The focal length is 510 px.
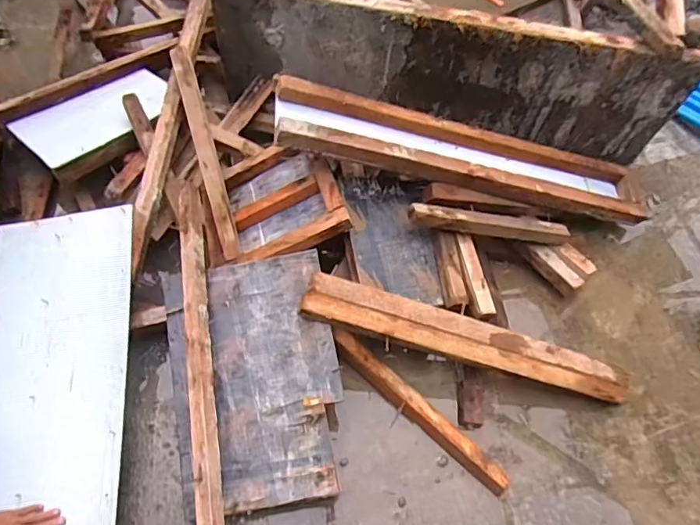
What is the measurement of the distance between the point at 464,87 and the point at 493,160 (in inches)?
10.02

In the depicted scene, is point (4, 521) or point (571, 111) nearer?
point (4, 521)

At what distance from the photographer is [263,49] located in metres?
1.652

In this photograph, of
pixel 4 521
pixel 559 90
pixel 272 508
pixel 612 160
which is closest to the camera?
pixel 4 521

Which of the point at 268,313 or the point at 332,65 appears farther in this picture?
the point at 332,65

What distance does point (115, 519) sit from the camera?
1.036 m

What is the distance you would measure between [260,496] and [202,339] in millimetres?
383

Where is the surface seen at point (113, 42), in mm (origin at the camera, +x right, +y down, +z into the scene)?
(-856, -790, 1854)

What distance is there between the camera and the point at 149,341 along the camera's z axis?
135.9 cm

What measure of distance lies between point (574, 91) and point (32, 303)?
1637 millimetres

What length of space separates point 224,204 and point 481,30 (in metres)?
0.855

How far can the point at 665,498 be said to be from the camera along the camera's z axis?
1.282 metres

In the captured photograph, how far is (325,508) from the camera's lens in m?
1.199

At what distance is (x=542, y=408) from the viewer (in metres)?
1.387

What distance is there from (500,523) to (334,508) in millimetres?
401

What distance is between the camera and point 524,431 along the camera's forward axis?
134.8 centimetres

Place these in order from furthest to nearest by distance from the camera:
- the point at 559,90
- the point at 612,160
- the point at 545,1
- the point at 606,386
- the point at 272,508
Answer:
the point at 545,1 → the point at 612,160 → the point at 559,90 → the point at 606,386 → the point at 272,508

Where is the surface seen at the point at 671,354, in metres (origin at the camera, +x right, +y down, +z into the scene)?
(0.920, 0.266, 1.515)

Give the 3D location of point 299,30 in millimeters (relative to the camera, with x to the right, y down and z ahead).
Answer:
(-156, -695, 1579)

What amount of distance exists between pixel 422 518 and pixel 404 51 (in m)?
1.303

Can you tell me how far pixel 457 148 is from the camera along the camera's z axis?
1.546m

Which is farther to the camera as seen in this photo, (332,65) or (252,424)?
(332,65)

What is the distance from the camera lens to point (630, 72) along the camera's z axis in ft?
4.996
